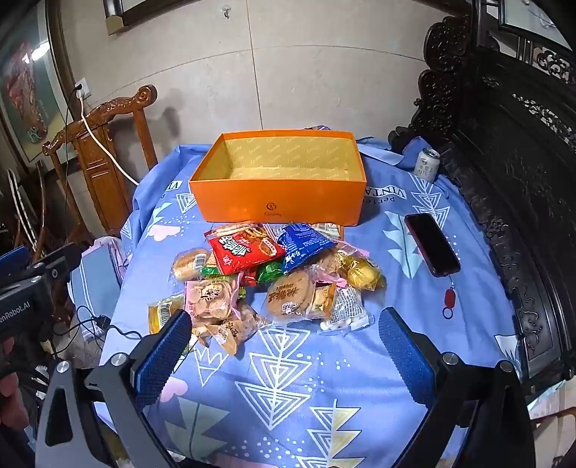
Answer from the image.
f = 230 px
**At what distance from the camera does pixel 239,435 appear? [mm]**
225 millimeters

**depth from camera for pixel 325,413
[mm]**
244 millimeters

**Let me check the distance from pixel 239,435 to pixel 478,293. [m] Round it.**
0.49 meters

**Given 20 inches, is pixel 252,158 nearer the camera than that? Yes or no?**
no

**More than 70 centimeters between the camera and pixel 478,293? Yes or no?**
no

